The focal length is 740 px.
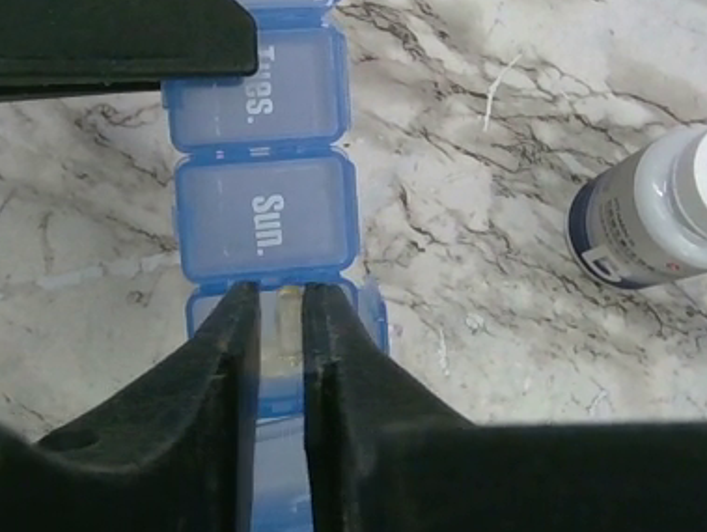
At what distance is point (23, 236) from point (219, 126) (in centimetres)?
16.8

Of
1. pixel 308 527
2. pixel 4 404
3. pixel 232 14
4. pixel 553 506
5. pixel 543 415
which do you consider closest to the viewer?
pixel 553 506

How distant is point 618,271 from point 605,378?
47mm

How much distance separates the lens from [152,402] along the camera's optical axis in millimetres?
87

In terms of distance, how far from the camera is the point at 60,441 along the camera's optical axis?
0.073 meters

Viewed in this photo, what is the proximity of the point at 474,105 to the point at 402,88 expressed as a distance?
0.107ft

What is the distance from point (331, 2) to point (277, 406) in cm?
8.9

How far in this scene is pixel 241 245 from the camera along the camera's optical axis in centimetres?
15.7

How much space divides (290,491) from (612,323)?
0.192 meters

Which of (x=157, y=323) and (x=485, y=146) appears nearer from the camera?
(x=157, y=323)

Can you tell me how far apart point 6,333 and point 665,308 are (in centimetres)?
26.7

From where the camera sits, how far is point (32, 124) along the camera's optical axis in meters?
0.292

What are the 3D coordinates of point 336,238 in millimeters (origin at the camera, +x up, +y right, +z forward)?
(6, -4, 162)

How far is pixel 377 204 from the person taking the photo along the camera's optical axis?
306mm

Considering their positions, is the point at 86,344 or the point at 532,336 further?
the point at 532,336

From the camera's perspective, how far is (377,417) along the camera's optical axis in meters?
0.083

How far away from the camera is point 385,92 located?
1.030ft

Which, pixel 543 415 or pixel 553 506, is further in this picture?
pixel 543 415

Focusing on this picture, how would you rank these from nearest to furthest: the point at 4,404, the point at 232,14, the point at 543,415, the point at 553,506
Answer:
1. the point at 553,506
2. the point at 232,14
3. the point at 4,404
4. the point at 543,415

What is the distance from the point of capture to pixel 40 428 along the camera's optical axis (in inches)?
10.83

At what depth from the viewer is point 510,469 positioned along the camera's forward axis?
35mm

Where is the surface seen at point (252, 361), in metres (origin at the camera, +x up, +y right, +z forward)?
(-0.017, -0.018, 0.134)

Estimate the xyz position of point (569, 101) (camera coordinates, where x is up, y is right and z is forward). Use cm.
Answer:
(7.3, 9.6, 32.5)
